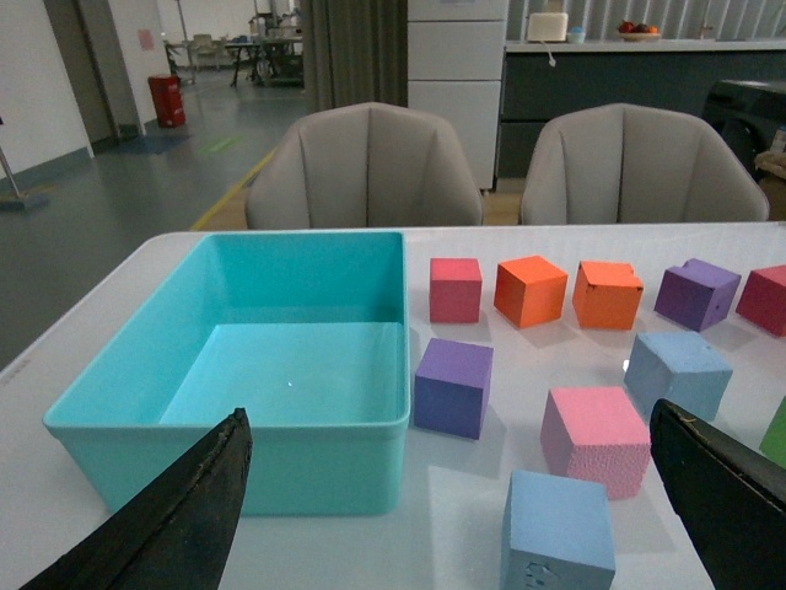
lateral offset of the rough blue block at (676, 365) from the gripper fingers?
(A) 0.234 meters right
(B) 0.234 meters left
(A)
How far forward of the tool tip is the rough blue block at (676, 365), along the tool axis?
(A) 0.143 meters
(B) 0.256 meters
(B)
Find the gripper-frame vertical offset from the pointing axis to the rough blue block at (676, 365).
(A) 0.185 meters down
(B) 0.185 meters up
(A)
